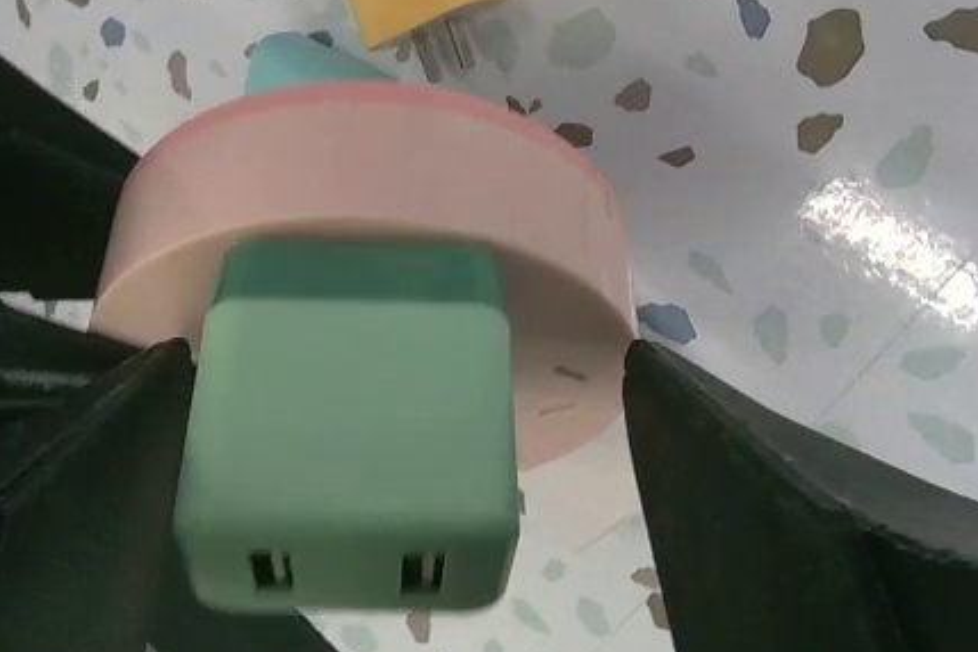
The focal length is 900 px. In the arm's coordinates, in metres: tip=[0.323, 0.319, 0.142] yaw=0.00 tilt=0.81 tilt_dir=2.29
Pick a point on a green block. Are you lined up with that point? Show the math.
Green block: at (347, 482)
Spot straight below the gripper: (673, 206)
Offset right in the picture: about 0.021 m, ignoring height (the point only appears left of the landing spot because of the viewpoint)
Offset up in the picture: about 0.006 m, ignoring height (the point only appears below the landing spot because of the viewpoint)
Picture right, in the arm's axes = (cos(yaw), sin(yaw)) = (cos(0.00), sin(0.00)) = (1.000, 0.000)
Picture up, in the arm's axes = (-sin(yaw), cos(yaw)) = (0.000, 1.000)
Move = offset right * picture right + offset up * picture up = 0.021 * (1.000, 0.000) + 0.006 * (0.000, 1.000) = (0.021, 0.006) m
Target = tip + move = (0.323, 0.319) + (0.021, 0.006) = (0.344, 0.325) m
Distance to move = sqrt(0.021^2 + 0.006^2) = 0.022 m
Lined up (within 0.02 m)? 0.022 >= 0.02, so no
